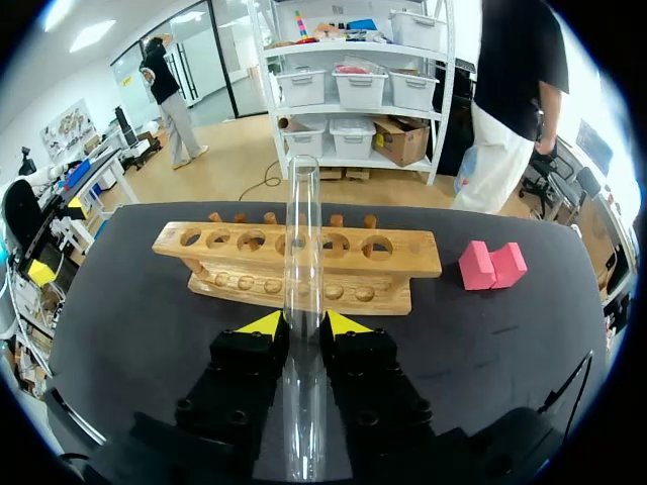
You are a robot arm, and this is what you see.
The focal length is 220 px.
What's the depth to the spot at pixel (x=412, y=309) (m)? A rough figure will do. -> 0.19
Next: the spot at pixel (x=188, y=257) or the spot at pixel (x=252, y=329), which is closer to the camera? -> spot at pixel (x=252, y=329)
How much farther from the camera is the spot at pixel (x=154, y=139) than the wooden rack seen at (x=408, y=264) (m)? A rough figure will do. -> 2.44
